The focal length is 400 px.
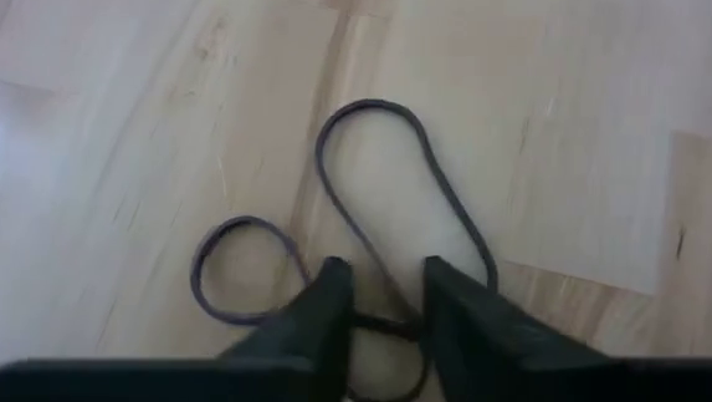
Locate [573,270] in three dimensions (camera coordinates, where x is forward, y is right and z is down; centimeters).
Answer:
(10.0, 5.4, 1.7)

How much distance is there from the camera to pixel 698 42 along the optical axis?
4.27 inches

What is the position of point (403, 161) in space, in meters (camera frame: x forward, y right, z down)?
(0.105, 0.012, -0.010)

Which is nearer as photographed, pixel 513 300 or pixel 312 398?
pixel 312 398

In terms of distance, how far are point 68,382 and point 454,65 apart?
0.10 m

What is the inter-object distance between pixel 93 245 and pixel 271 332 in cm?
6.8

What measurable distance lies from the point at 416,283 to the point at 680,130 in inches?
3.13

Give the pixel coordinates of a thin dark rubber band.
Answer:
(378, 201)

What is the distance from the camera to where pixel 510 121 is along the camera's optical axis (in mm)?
106

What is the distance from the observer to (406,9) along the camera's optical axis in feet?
0.37

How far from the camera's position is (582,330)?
0.321 ft

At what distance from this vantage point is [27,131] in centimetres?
10.9

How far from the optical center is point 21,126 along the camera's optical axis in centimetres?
10.9

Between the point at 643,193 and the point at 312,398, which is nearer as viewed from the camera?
the point at 312,398

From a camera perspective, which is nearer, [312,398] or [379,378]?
[312,398]

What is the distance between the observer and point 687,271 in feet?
0.33

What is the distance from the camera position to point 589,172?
104 millimetres

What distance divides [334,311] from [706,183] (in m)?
0.10
